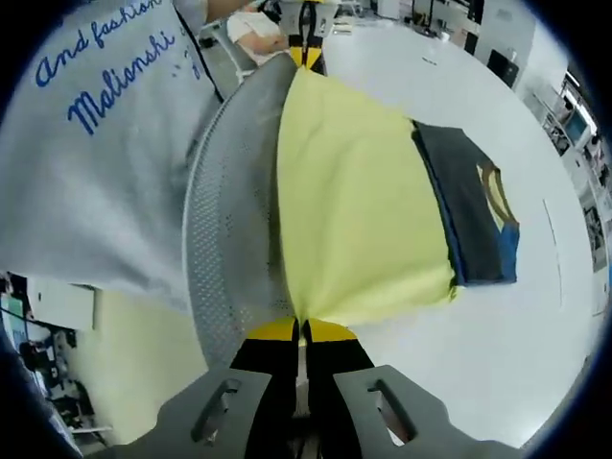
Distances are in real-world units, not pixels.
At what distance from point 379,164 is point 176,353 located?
40.6 centimetres

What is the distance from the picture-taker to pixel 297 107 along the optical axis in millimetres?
222

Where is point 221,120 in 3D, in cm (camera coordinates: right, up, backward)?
(-8.5, 11.1, -17.2)

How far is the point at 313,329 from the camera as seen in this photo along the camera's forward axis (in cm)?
9.6

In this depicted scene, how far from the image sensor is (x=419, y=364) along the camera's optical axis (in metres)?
0.18

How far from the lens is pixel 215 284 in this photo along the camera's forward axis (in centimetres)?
12.5

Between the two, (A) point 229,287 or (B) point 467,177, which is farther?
(B) point 467,177

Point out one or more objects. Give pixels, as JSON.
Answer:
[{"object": "white table", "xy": [498, 364]}, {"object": "mesh", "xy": [234, 220]}, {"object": "yellowish floor", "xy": [143, 354]}]

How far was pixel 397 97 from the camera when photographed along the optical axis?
37.7 centimetres

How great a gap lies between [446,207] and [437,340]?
0.627 feet

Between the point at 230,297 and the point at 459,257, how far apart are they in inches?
11.05

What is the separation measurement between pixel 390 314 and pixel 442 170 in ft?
0.82

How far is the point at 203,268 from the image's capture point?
124 mm

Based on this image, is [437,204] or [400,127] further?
[400,127]

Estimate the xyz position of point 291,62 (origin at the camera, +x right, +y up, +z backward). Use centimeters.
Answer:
(-2.4, 29.1, -26.6)

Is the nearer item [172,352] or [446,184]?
[172,352]

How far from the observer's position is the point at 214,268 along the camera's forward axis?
0.426 feet

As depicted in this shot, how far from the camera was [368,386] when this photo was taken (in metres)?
0.05
